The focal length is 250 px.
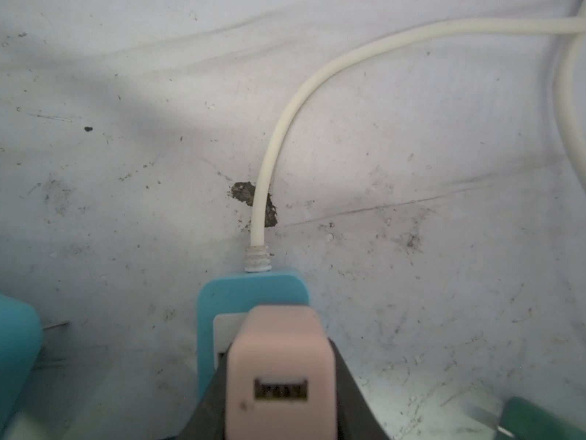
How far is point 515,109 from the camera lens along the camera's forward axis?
0.148 metres

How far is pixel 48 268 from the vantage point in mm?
135

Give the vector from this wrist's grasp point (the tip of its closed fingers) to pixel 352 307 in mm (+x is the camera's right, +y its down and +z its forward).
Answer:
(38, -5, 39)

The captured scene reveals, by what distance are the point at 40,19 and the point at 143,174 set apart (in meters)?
0.135

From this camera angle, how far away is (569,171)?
0.470 ft

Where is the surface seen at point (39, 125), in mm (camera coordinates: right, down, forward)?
(-162, -56, 147)

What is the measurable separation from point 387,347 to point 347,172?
8.9 centimetres

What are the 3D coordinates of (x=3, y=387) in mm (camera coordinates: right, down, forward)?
(-126, 68, 102)

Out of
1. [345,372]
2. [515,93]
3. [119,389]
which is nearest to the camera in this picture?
[345,372]

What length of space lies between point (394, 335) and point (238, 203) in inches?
4.18

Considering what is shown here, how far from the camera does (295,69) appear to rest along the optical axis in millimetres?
151

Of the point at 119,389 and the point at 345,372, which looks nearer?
the point at 345,372

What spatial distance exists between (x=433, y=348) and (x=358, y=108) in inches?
5.05

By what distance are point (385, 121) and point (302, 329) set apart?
0.125 meters

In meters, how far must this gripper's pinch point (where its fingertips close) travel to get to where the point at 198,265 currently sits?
0.066

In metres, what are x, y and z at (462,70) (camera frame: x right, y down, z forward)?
(0.101, -0.084, 0.151)

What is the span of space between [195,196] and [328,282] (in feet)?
0.290

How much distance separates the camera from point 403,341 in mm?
132

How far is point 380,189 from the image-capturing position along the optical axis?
0.142 metres

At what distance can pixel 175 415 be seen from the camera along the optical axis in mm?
127

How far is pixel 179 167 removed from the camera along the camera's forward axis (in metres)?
0.143

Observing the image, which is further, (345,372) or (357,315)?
(357,315)

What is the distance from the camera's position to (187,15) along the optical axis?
157 millimetres

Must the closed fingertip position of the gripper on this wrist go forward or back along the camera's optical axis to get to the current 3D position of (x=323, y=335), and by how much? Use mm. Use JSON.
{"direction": "back", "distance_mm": 32}

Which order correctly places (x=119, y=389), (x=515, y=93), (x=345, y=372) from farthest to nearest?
(x=515, y=93)
(x=119, y=389)
(x=345, y=372)

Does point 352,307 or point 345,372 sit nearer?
point 345,372

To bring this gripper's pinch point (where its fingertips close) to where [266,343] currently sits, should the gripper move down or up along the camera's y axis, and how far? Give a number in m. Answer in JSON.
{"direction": "up", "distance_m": 0.021}
